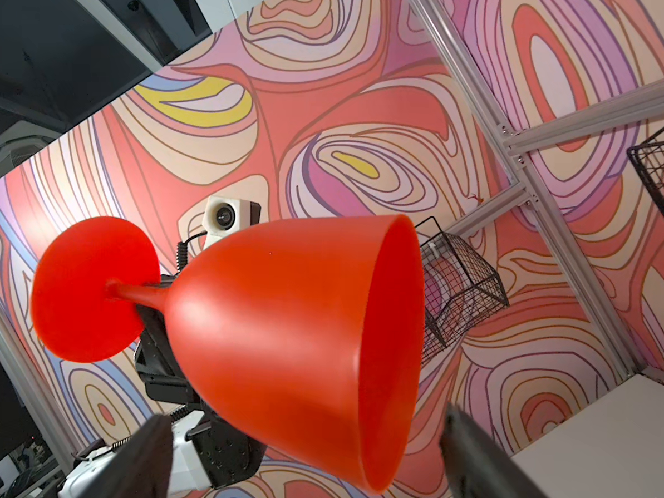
quick check: the point at (619, 342) or the point at (260, 425) closer to cam? -> the point at (260, 425)
Straight-line distance, the point at (48, 358) to the point at (619, 342)? -> 112.2 cm
For this image, is the camera closer to the point at (657, 102) or not, when compared with the point at (103, 278)? -> no
Give me the range from the camera to the point at (550, 158). -> 69.1 cm
What is the Euclidean distance between the point at (550, 158) and the point at (260, 425)? -> 73.1 cm
